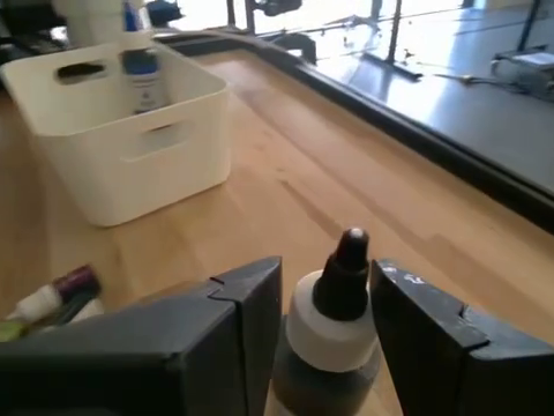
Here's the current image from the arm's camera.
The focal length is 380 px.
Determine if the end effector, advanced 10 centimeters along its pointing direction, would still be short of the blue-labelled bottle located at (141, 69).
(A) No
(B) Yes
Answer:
B
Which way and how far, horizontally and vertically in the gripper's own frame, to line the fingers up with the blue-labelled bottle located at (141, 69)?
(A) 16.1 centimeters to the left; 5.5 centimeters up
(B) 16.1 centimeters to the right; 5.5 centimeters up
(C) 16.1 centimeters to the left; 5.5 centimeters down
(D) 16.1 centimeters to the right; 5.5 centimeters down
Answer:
A
